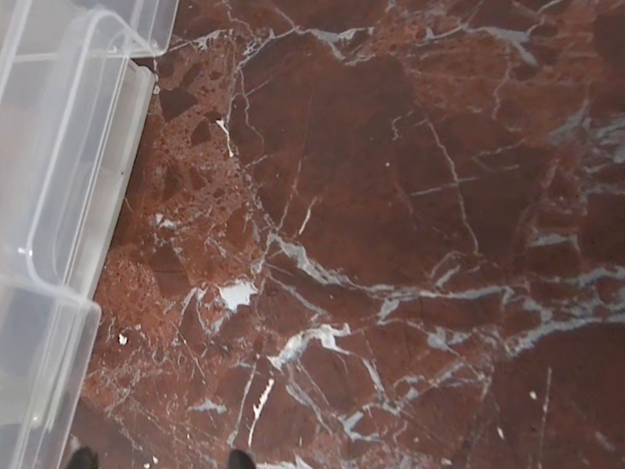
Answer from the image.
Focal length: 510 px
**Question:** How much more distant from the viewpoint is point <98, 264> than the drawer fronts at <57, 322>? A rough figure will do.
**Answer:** 17 cm

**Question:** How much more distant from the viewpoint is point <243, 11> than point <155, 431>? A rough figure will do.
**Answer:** 5 cm

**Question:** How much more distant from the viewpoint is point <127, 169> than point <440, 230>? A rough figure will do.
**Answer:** 6 cm

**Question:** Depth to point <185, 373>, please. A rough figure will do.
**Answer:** 28 cm

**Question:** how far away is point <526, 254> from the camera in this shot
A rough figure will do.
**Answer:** 26 cm

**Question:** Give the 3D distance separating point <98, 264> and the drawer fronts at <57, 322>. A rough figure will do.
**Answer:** 18 cm

